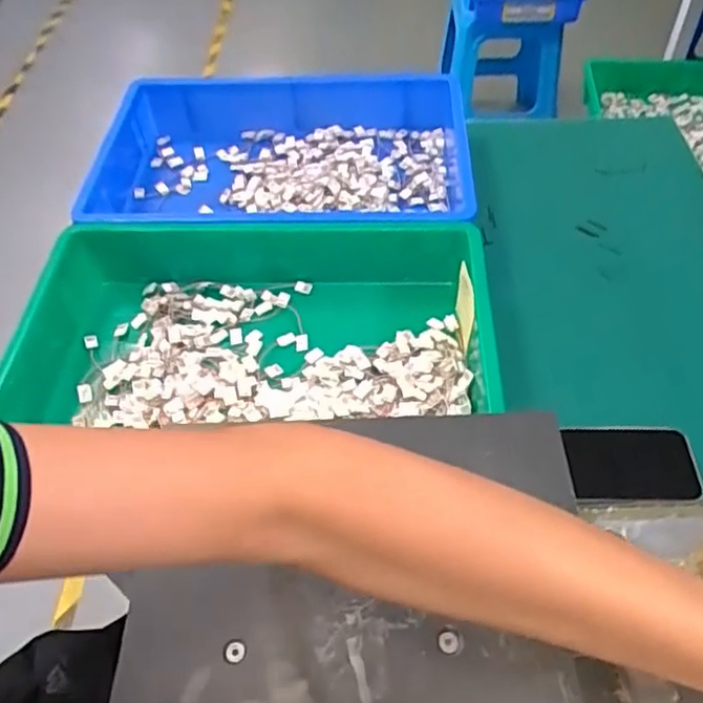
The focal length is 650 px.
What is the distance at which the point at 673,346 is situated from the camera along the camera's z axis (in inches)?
32.93

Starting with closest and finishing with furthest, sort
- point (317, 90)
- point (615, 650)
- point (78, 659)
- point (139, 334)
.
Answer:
point (615, 650), point (78, 659), point (139, 334), point (317, 90)

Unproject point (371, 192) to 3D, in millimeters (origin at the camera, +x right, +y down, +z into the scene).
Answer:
(25, -193, 791)

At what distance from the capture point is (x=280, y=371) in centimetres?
64.6

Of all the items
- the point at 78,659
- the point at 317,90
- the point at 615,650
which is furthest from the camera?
the point at 317,90

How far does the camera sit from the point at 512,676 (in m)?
0.383

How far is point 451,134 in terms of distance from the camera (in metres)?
0.855

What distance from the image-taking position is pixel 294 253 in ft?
2.276

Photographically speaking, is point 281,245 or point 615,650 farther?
point 281,245

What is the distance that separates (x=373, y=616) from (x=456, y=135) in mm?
646

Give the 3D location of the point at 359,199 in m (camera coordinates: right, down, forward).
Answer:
(0.010, -0.184, 0.794)

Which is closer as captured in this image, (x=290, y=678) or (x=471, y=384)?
(x=290, y=678)

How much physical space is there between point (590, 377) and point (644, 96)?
34.48 inches

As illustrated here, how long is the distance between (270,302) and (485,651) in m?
0.422

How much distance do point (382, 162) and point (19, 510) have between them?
2.252 ft

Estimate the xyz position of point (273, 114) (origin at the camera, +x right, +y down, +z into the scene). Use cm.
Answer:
(-10.0, -30.4, 83.9)

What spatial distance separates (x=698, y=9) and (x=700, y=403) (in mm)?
1269

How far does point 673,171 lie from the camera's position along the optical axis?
84.5 cm

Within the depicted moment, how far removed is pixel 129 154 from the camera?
2.875 feet

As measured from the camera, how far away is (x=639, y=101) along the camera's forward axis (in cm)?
143.8

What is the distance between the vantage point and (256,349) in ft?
2.198

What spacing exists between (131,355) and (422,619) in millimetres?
400

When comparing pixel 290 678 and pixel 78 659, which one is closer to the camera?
pixel 290 678
